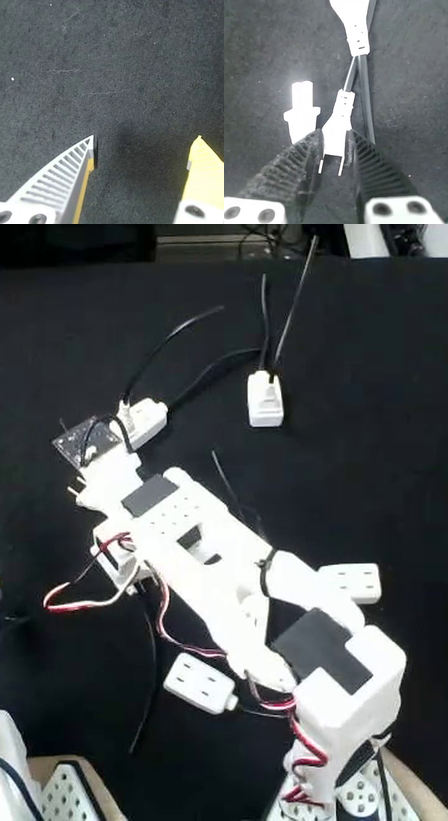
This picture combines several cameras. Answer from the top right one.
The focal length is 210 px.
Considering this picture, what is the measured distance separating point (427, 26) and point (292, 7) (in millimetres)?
70

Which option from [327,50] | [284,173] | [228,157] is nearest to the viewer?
[284,173]

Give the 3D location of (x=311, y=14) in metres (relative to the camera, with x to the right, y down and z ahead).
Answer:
(-0.013, -0.051, 0.110)

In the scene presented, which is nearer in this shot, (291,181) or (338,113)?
(291,181)

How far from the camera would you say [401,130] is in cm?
12.8

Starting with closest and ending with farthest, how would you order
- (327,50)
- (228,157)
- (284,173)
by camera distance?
(284,173) → (327,50) → (228,157)

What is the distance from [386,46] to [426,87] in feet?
0.106

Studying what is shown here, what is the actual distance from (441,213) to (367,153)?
8.5 cm

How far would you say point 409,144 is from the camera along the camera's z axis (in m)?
0.131

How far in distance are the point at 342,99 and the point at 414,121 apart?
45 millimetres

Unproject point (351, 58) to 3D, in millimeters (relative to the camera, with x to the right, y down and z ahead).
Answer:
(9, -29, 116)

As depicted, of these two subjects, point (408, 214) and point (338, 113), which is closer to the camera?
point (408, 214)

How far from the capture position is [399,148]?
132 mm

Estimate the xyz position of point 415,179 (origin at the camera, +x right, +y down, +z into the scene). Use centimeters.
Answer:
(5.2, 4.4, 13.8)

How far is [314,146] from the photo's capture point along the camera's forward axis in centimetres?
11.3

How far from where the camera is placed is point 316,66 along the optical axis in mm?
119

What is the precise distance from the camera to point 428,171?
136mm

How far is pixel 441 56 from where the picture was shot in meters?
0.113

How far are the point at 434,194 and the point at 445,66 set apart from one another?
0.274 ft

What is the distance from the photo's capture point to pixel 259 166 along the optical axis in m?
0.142

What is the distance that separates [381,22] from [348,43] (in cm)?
2.0

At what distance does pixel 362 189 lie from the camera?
0.086 metres

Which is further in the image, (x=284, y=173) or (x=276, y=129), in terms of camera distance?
(x=276, y=129)
